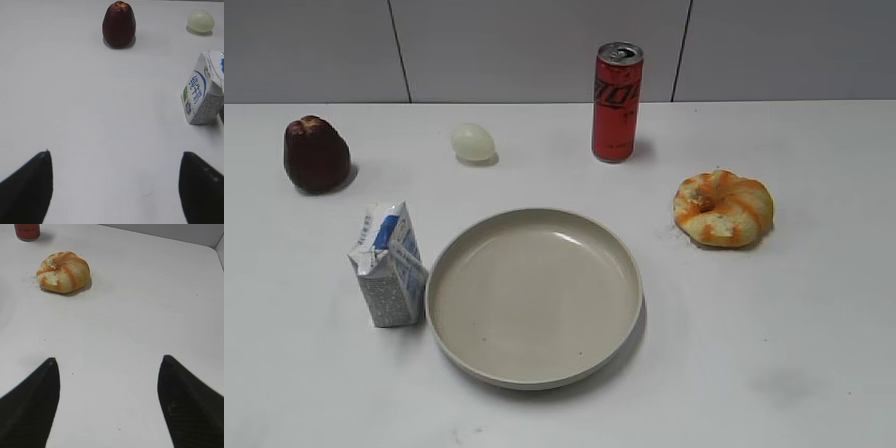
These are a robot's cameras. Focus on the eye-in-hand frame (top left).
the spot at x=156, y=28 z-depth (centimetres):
59.4
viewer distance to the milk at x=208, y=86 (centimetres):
35.3
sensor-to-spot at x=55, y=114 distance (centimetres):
41.3
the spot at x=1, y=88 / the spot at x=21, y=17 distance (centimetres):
23.0
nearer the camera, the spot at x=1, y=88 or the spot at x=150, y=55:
spot at x=1, y=88
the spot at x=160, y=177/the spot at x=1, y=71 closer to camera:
spot at x=160, y=177
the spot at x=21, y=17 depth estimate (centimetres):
57.8
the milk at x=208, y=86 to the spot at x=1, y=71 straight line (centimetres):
36.7
